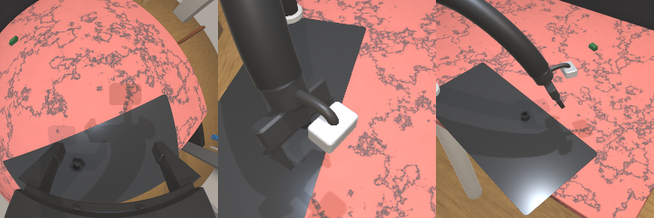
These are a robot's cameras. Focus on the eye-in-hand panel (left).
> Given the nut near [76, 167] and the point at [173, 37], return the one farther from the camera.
The point at [173, 37]
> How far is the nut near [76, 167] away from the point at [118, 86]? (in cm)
About 22.3 cm
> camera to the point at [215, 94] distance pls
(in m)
About 1.299 m
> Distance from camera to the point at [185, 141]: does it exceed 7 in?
Yes
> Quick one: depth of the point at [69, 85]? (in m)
About 0.201 m
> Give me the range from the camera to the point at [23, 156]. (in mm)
About 189 mm
